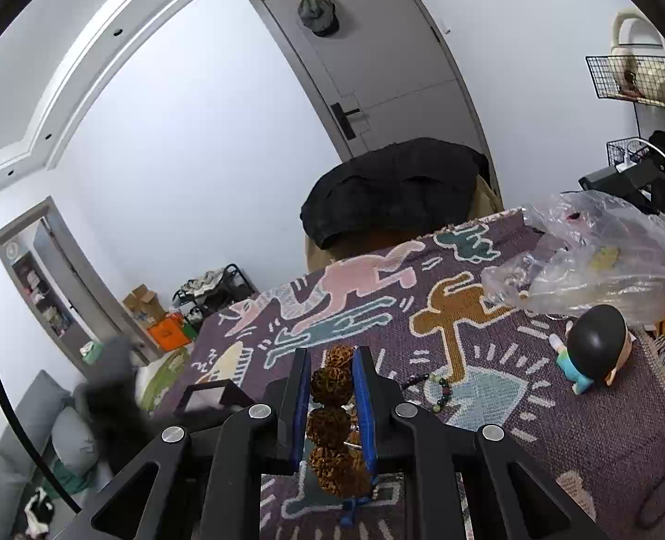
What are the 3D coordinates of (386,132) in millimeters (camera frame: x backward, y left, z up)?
(-1519, -317, 802)

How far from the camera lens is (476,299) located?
0.356m

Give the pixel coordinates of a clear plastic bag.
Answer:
(594, 266)

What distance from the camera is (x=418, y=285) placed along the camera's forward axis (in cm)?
44.7

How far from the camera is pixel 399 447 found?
0.066 meters

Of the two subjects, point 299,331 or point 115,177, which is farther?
point 115,177

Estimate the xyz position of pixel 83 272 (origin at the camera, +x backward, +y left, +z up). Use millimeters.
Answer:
(-1993, 2408, 15)

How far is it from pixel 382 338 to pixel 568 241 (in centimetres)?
28.4

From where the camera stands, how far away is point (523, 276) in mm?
302

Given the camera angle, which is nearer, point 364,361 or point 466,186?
point 364,361

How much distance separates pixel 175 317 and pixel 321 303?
7.501ft

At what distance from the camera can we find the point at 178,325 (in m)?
2.335

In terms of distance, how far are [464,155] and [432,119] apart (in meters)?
1.060

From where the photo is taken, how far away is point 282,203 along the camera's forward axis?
1814 millimetres

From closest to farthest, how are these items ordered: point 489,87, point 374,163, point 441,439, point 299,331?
point 441,439 < point 299,331 < point 374,163 < point 489,87

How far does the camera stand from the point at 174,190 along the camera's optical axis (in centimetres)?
180.8

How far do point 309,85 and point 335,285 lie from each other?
139.2cm

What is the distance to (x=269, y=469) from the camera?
63 millimetres
